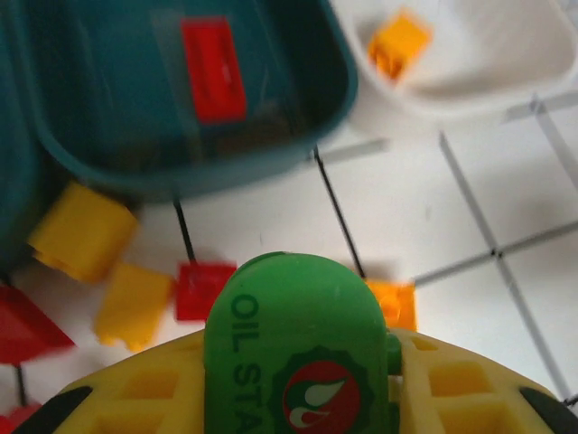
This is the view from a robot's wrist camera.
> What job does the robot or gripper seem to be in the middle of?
Sorting coloured blocks into containers
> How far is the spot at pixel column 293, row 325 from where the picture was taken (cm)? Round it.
6 cm.
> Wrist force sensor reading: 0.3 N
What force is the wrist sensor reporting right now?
The wrist force sensor reads 0.3 N.
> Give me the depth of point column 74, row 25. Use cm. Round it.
25 cm.
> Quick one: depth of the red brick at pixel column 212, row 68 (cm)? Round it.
24 cm.
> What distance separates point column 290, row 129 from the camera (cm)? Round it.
25 cm.
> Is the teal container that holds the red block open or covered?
Open
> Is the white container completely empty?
No, something orange is inside.
